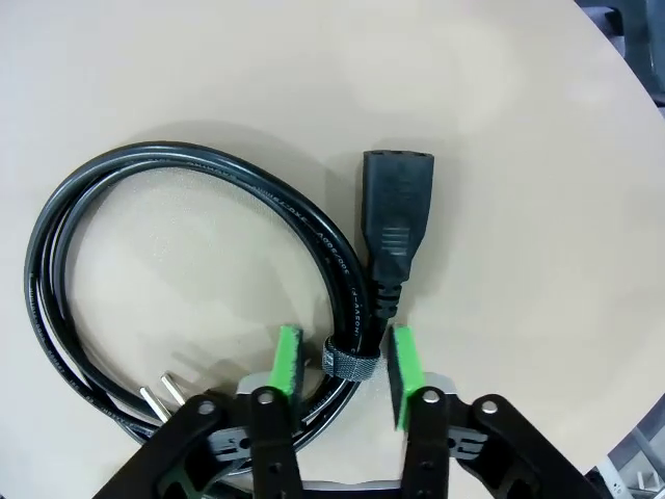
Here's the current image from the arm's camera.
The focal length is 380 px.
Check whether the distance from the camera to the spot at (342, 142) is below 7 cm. no
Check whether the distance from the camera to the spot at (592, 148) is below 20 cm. yes
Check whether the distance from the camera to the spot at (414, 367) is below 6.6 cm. no
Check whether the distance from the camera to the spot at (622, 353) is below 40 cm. yes
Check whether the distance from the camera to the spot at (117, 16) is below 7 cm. no
